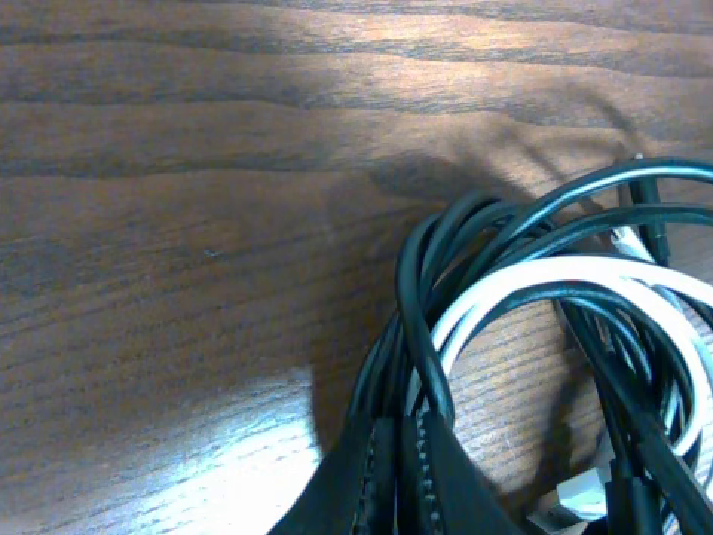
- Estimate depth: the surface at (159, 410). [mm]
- 108 mm
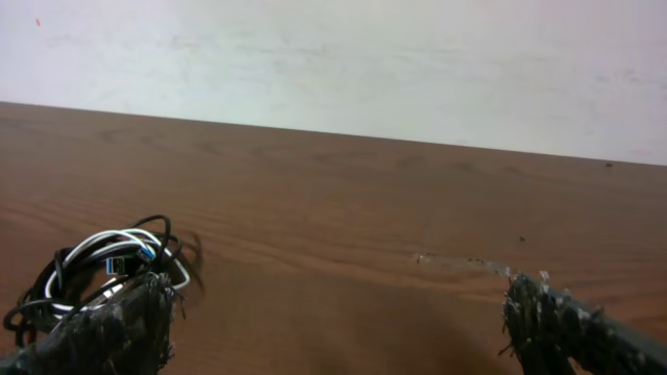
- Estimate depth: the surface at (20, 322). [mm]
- 259 mm
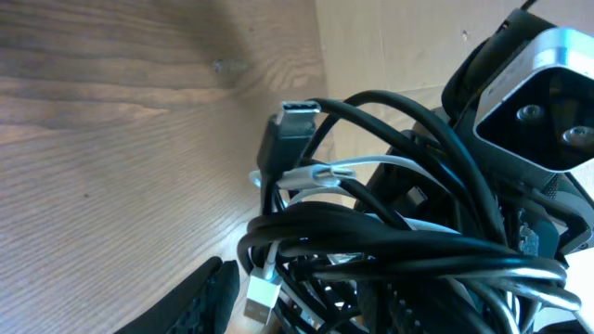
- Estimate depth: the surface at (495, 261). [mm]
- 69 mm
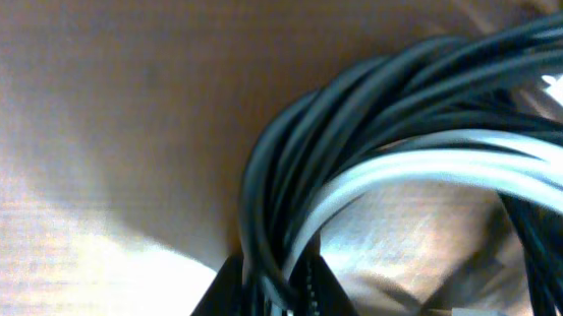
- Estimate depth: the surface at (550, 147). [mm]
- 73 mm
